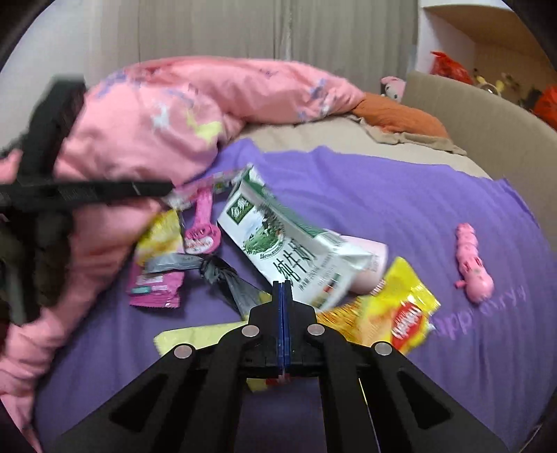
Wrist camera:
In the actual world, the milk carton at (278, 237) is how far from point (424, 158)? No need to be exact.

Looks like 551mm.

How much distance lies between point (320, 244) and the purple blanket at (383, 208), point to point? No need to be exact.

Around 176mm.

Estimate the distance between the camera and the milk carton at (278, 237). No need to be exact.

Approximately 183mm.

